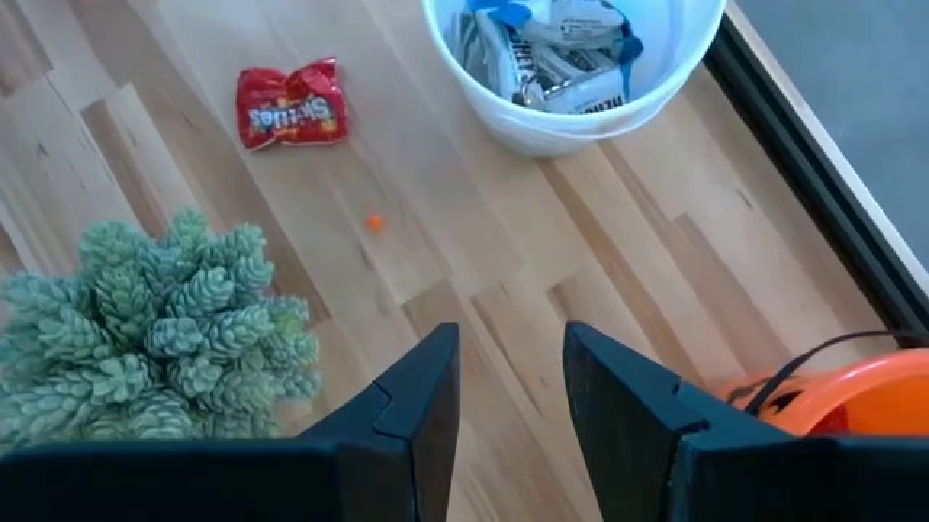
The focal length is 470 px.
If a hook dragged the orange plastic bucket located at (x=833, y=403) horizontally until it lined up with the picture's centre, would it move left or right?

Left.

If the photo were flipped horizontally, which side would the shiny red candy packet located at (x=288, y=106) be on, left or right?

Right.

Suppose a fan blew on the shiny red candy packet located at (x=288, y=106) from the side that faces the centre of the picture. Which way would it get pushed, right or left?

Left.

